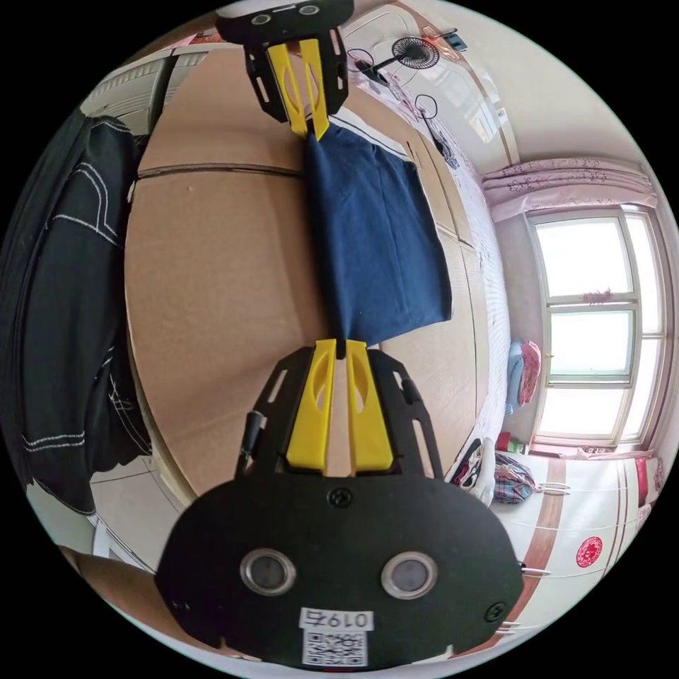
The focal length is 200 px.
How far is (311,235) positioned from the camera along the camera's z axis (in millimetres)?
240

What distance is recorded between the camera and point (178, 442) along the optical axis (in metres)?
0.144

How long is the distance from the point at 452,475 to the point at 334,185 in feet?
3.123

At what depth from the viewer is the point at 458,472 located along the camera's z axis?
0.648m

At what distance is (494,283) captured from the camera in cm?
128.7

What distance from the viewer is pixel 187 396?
0.510ft

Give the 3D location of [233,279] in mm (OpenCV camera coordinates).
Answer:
(-113, -68, 186)

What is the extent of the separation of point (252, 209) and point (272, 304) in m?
0.121

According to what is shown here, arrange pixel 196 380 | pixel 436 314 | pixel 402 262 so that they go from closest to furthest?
1. pixel 196 380
2. pixel 402 262
3. pixel 436 314

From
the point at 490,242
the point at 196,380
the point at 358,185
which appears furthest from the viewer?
the point at 490,242

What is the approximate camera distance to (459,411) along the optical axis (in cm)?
58.0

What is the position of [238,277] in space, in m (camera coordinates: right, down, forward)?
(-0.109, -0.071, 0.189)

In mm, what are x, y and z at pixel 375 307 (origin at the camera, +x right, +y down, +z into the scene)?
(50, -52, 275)

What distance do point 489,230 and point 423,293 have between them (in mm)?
2056

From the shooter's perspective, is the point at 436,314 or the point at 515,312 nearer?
the point at 436,314

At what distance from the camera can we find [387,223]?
0.293 metres

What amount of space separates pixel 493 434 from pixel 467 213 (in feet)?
5.712

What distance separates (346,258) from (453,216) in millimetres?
716

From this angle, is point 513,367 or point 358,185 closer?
point 358,185

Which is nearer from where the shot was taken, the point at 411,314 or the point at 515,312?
the point at 411,314

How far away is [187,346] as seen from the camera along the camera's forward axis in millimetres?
159

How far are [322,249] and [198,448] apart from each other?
264 millimetres

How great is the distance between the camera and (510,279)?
6.266ft
